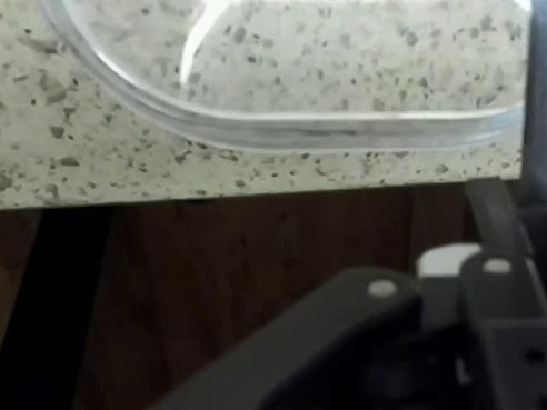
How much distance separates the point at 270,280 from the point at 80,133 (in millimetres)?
1244

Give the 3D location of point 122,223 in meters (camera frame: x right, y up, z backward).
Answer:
(-0.242, -0.029, -1.398)

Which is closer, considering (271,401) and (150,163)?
(271,401)

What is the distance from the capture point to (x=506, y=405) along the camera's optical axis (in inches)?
3.43

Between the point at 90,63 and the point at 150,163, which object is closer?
the point at 90,63

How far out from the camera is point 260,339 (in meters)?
0.112

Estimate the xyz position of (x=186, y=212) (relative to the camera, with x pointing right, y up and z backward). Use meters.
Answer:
(-0.140, -0.011, -1.385)

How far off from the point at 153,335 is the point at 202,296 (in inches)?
5.44

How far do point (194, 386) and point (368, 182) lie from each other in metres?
0.172

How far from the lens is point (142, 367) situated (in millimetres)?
1632

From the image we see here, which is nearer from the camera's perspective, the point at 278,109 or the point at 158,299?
the point at 278,109

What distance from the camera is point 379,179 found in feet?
0.876

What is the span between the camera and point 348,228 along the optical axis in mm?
1403

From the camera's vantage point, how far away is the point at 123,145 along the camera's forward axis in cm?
25.6

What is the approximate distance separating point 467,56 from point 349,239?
119.0cm

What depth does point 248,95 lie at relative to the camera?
0.244m

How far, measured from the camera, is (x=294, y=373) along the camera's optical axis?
10.3 cm
